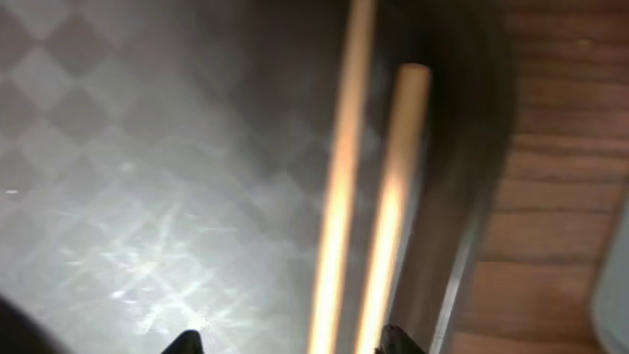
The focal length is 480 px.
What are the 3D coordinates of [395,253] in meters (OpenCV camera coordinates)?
(0.024, 0.023, 0.141)

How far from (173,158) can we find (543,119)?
0.336ft

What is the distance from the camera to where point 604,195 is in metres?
0.147

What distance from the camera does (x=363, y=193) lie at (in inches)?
5.32

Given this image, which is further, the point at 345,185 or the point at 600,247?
the point at 600,247

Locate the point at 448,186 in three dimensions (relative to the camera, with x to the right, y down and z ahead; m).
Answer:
(0.038, 0.003, 0.138)

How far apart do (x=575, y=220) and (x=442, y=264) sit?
4.2 centimetres

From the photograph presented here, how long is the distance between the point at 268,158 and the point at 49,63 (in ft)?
0.197

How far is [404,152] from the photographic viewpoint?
0.129 m

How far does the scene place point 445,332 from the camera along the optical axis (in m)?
0.159

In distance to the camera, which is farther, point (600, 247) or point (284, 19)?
point (600, 247)

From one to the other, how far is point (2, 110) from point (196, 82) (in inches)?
1.99

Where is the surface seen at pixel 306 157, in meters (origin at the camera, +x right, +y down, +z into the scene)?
(-0.002, -0.005, 0.130)

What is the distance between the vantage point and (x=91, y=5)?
11.1cm

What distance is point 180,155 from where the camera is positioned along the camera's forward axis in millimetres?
126

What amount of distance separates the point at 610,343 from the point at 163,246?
0.141 meters

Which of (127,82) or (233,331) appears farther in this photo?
(233,331)

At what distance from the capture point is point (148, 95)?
0.120 meters

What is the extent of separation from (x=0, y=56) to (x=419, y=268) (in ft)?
0.419

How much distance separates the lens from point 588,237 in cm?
15.2

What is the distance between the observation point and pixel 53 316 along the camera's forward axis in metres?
0.138
